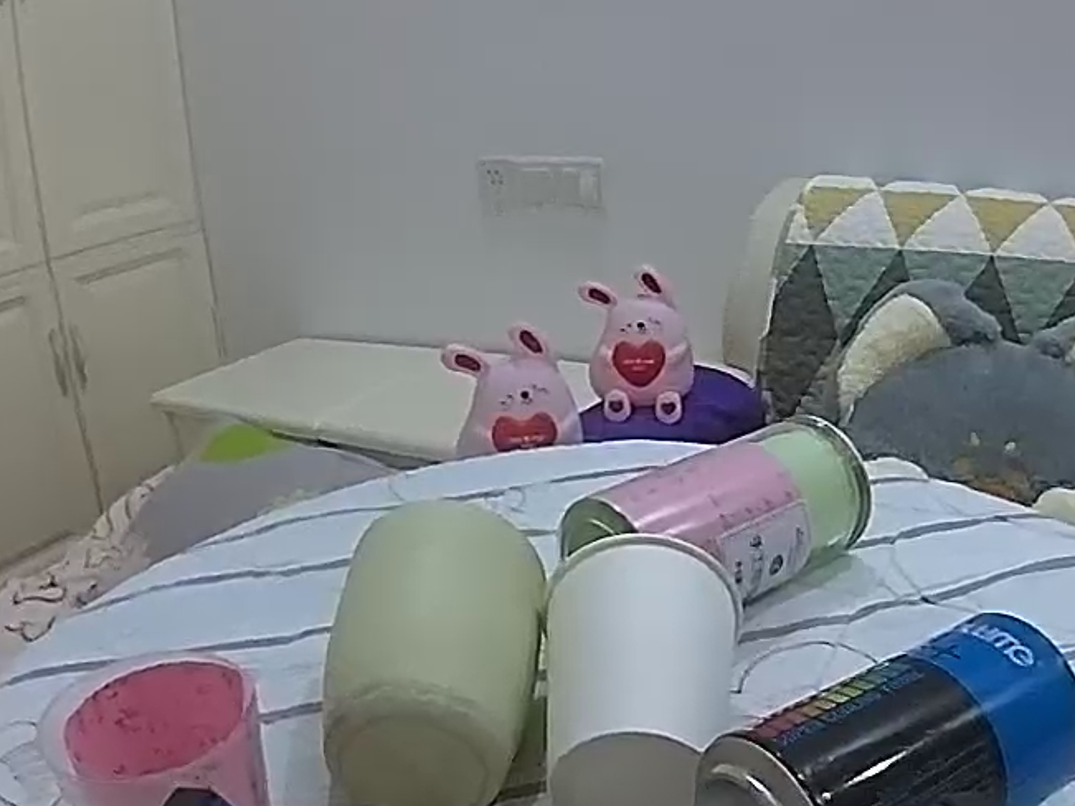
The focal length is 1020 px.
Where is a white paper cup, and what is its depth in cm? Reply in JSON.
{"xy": [641, 611], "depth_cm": 33.4}
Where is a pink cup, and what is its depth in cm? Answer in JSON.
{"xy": [127, 739], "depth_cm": 29.2}
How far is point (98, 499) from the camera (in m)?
2.044
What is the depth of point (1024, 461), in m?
0.911
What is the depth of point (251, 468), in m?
1.395
